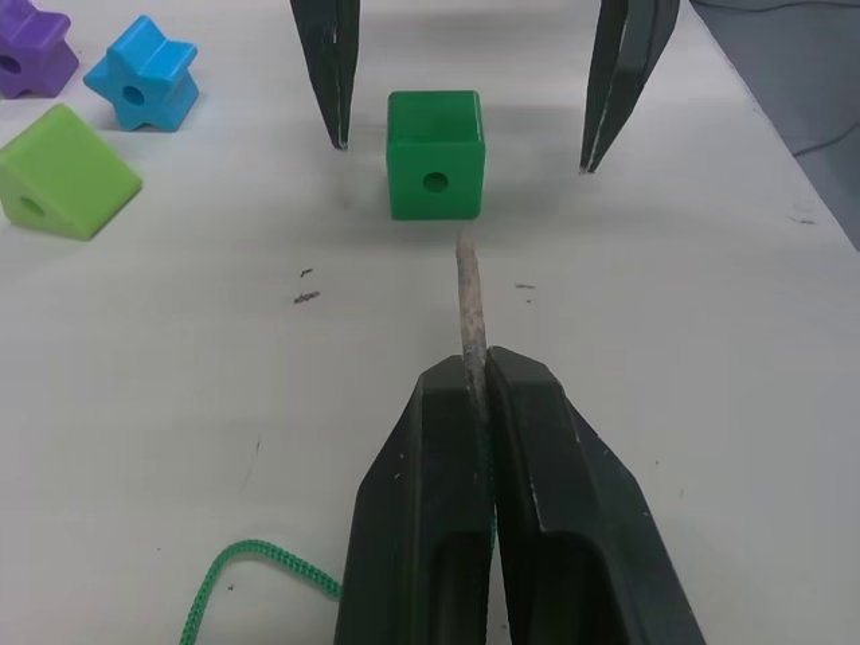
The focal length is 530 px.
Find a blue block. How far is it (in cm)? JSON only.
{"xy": [141, 88], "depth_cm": 19.0}
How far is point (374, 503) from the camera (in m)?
0.07
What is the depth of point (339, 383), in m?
0.13
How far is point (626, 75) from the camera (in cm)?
13.8
